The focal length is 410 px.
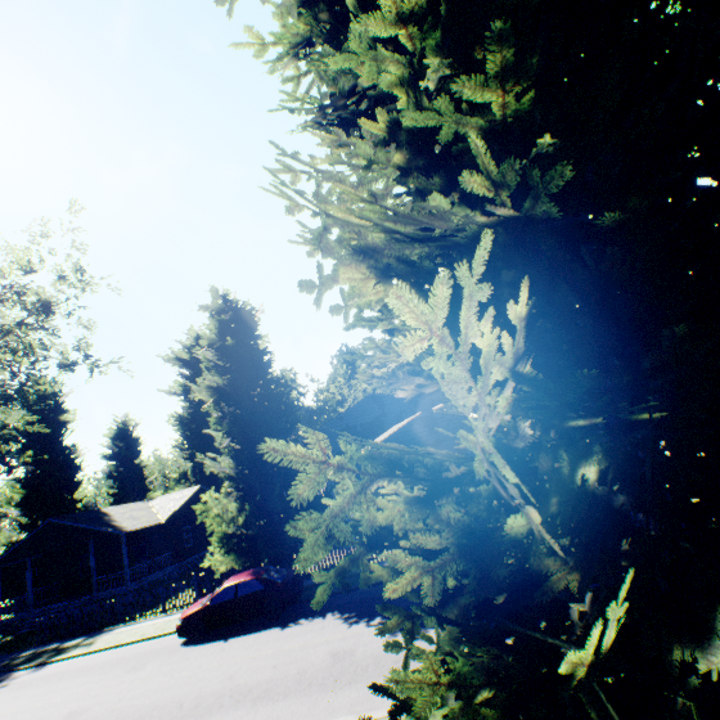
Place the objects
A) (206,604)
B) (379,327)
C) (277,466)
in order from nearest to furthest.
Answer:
1. (379,327)
2. (206,604)
3. (277,466)

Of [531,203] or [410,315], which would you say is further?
[531,203]

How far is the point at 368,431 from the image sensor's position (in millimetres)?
35026

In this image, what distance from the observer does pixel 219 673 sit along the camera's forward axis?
38.7ft

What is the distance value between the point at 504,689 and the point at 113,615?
82.1ft

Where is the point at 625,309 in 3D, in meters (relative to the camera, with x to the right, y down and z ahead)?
(2.13, -0.41, 3.38)

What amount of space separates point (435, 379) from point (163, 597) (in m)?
22.8

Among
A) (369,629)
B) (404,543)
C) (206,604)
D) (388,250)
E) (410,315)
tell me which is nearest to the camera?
(410,315)

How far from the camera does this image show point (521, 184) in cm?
368

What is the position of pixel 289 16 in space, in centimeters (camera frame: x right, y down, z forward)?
(-95, -462, 545)

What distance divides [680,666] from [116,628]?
2560 cm

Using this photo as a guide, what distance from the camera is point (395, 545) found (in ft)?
14.6

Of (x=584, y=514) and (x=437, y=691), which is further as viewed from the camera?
(x=584, y=514)

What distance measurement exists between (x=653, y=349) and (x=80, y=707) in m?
17.0

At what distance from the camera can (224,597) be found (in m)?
15.7

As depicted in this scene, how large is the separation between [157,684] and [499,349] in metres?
14.3

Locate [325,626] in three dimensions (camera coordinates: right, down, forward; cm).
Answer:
(-111, 852, 1323)

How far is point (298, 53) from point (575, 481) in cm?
654

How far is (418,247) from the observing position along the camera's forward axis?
3966mm

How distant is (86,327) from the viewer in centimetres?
1442

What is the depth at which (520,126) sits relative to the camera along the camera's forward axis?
324 cm

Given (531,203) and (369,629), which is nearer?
(531,203)

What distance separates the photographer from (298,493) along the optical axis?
113 inches
